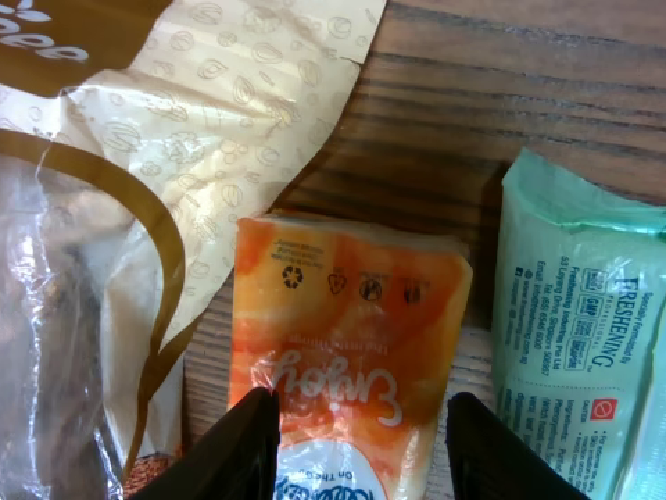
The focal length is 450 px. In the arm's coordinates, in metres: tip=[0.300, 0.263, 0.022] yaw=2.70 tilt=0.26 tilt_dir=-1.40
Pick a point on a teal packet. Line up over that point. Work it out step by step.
Teal packet: at (655, 300)
Where the gripper would land: (366, 410)
Offset right in the image: about 0.053 m
Offset up in the image: about 0.027 m
Image right, in the arm's axes = (cos(yaw), sin(yaw)) = (cos(2.70), sin(2.70)) = (-0.904, 0.427)
Image up, in the arm's axes = (-sin(yaw), cos(yaw)) = (-0.427, -0.904)
Move = offset right * image right + offset up * image up = 0.053 * (-0.904, 0.427) + 0.027 * (-0.427, -0.904) = (-0.059, -0.002) m
Target = tip + move = (0.300, 0.263) + (-0.059, -0.002) = (0.241, 0.261) m
Length of the move = sqrt((-0.059)^2 + (-0.002)^2) = 0.059 m
Lined up already (within 0.02 m)? 0.059 >= 0.02, so no
